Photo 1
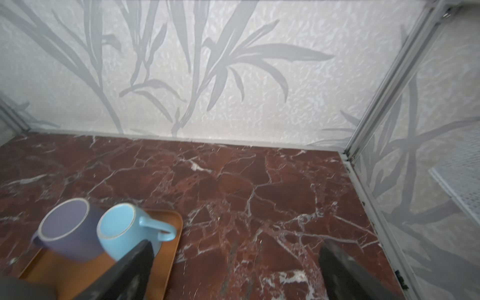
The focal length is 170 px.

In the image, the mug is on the left.
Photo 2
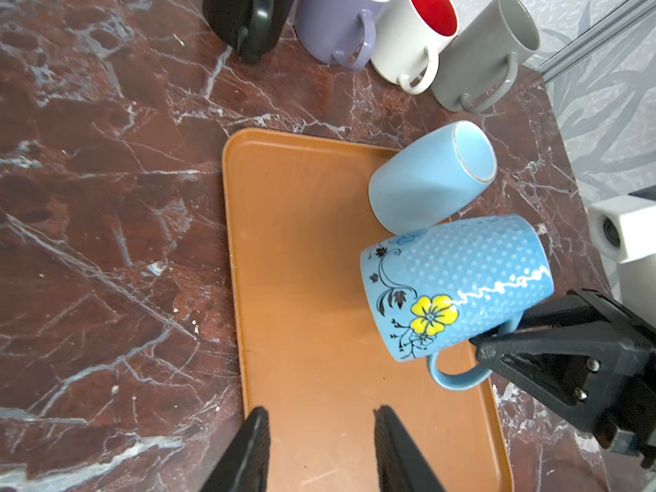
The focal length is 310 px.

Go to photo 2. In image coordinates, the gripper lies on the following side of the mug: left.
